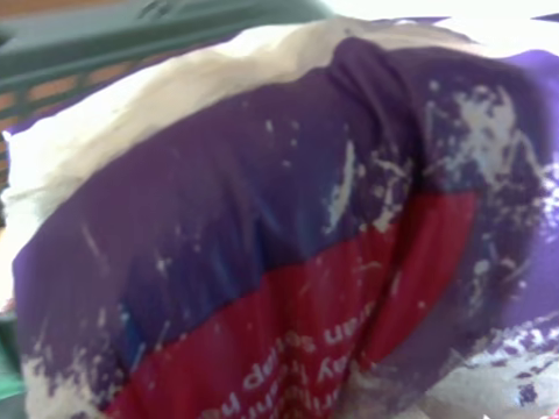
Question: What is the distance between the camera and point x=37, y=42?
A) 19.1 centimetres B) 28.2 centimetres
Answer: A) 19.1 centimetres

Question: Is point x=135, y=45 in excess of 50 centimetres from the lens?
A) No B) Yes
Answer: A) No

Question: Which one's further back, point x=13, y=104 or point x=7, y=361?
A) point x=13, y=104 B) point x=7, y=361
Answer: B) point x=7, y=361

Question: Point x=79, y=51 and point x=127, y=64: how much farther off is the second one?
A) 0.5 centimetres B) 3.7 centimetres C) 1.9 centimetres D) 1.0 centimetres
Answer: B) 3.7 centimetres

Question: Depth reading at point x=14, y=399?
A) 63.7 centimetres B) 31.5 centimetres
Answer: B) 31.5 centimetres

